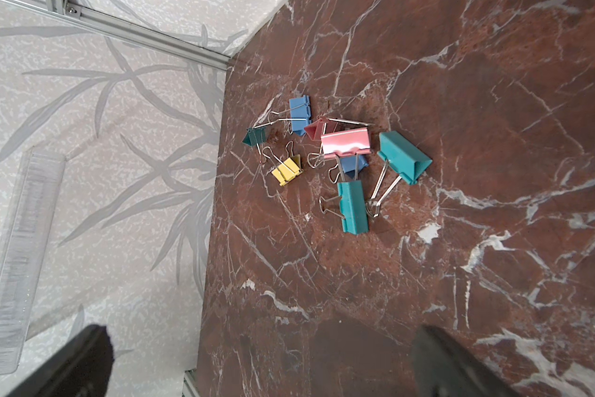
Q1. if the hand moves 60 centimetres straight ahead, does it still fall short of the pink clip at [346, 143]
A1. No.

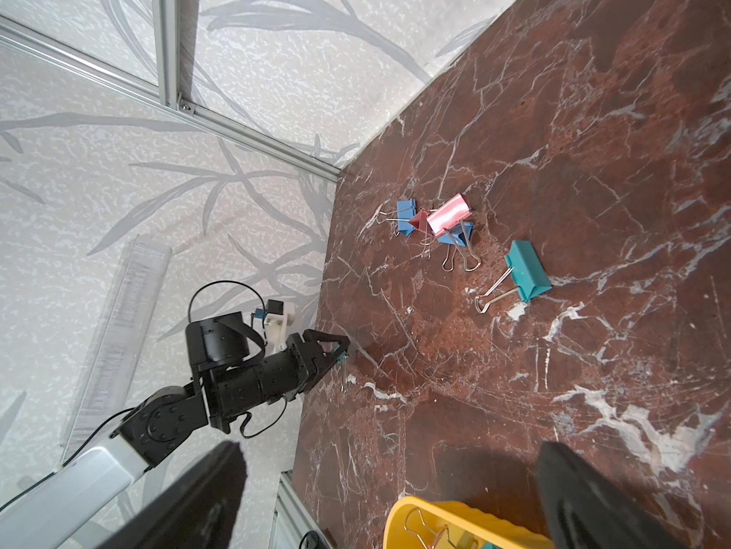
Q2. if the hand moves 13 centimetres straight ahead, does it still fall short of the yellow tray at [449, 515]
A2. No.

